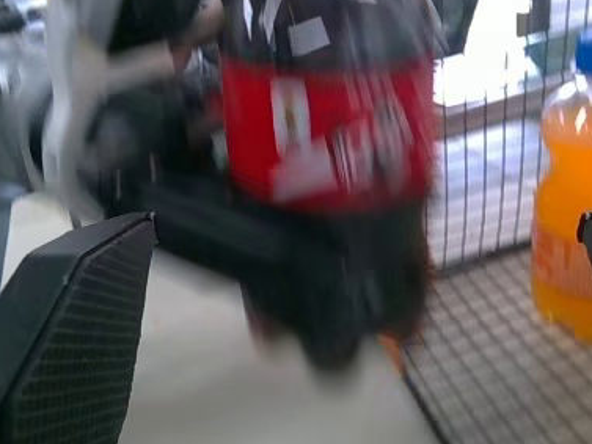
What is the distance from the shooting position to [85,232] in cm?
8.6

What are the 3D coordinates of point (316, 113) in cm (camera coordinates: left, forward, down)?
(-0.5, 14.6, -2.6)

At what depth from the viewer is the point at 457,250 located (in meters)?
0.414

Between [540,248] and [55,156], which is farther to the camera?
[540,248]

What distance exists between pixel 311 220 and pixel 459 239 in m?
0.294

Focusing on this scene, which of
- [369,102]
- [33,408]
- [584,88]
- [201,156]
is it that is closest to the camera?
[33,408]

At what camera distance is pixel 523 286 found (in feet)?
1.238

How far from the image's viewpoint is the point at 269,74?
14.7 cm

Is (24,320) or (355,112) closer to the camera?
(24,320)

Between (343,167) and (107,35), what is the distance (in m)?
0.082

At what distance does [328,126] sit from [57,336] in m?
0.093

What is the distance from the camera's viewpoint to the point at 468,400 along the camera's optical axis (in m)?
0.311

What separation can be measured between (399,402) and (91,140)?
207mm

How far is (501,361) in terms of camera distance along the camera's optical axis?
1.082ft

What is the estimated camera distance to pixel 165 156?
186 millimetres

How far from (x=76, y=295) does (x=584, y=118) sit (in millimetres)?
268

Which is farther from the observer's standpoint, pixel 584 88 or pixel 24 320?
pixel 584 88

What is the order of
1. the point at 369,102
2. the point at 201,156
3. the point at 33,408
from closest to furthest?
the point at 33,408, the point at 369,102, the point at 201,156

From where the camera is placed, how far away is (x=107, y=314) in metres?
0.080

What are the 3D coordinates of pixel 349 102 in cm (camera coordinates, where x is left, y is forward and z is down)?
(-1.3, 14.5, -2.8)

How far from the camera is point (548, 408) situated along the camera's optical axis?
29.9 cm

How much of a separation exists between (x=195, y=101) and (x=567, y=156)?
18.9 cm

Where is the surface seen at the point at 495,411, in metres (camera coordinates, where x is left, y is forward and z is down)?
(-0.098, 0.303, 0.093)
